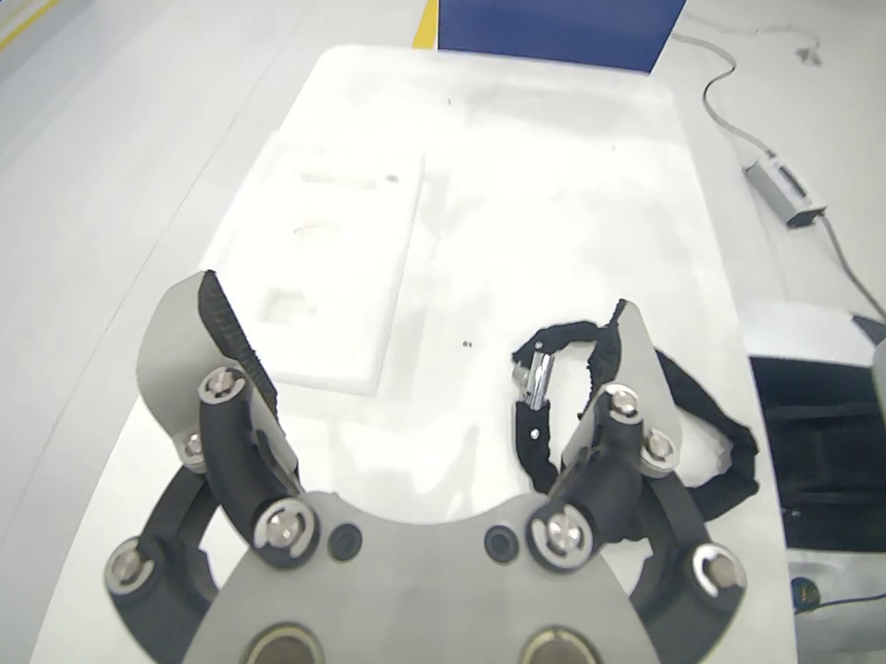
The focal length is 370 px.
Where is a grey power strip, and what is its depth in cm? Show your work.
Location: (773, 181)
Opposite edges: (753, 164), (812, 221)
Span in pixels = sqrt((812 - 753)**2 + (221 - 164)**2) = 82 px
True span ~ 27.8 cm
Depth = focal length * true span / span in pixels = 370 * 27.8 / 82 = 125.4 cm
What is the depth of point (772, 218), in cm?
122.9
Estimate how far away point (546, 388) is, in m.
0.319
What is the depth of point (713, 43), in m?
1.781
